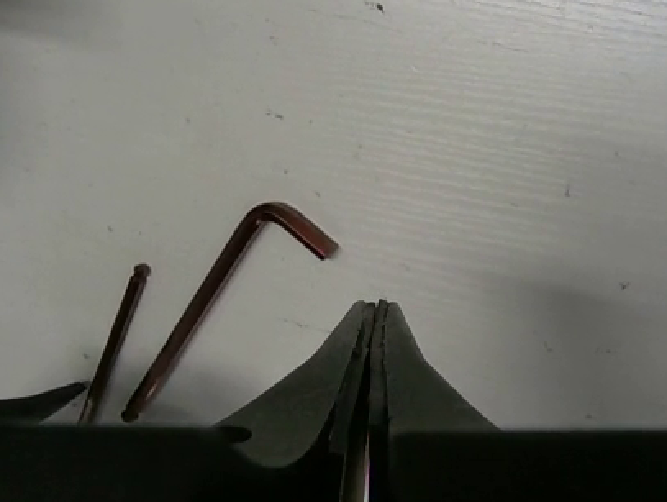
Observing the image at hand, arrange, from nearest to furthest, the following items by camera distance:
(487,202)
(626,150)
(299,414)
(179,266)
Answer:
1. (299,414)
2. (626,150)
3. (487,202)
4. (179,266)

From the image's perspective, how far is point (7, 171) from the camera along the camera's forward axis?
0.342m

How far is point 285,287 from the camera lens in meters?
0.293

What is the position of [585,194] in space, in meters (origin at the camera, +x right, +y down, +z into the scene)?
(0.093, -0.021, 0.228)

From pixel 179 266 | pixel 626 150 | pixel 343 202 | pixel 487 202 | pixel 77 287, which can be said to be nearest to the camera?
pixel 626 150

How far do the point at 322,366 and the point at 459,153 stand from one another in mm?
158

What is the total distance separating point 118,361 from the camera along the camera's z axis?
1.147ft

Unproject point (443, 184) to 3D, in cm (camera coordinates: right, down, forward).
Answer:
(4.3, -2.6, 24.9)

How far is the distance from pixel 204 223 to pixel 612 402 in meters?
0.193

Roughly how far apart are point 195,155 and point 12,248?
0.435 ft

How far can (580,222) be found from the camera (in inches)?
9.11

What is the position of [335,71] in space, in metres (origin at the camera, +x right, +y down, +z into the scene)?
(0.001, -0.071, 0.255)

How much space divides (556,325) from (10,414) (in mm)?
251

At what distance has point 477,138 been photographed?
239 mm

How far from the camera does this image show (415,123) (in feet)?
0.810

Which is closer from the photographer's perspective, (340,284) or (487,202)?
(487,202)

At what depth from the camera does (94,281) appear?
340 millimetres

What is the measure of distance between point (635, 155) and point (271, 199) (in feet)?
0.490

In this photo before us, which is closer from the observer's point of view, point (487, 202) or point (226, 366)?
point (487, 202)

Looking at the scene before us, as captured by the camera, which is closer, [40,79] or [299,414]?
[299,414]

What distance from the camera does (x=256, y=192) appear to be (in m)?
0.285

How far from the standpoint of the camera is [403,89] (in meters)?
0.245

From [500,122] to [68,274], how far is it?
0.236m
